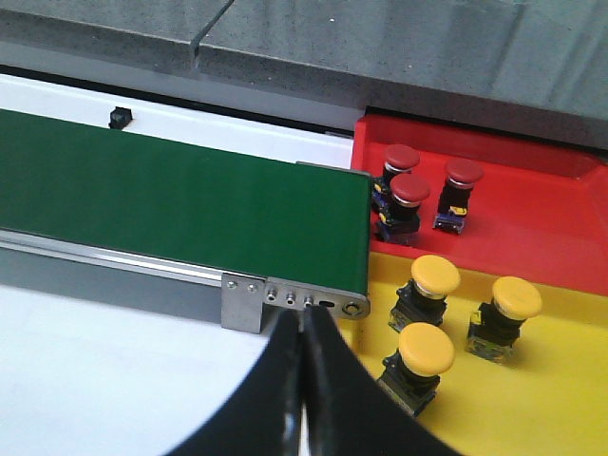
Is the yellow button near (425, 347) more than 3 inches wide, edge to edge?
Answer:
no
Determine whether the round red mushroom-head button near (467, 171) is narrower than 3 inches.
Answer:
yes
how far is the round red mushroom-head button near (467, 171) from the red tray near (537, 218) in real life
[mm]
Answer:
approximately 142 millimetres
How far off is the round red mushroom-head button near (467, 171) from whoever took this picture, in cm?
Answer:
approximately 46.7 centimetres
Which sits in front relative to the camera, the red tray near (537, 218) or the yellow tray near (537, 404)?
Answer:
the yellow tray
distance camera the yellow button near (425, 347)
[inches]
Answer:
approximately 12.2 inches
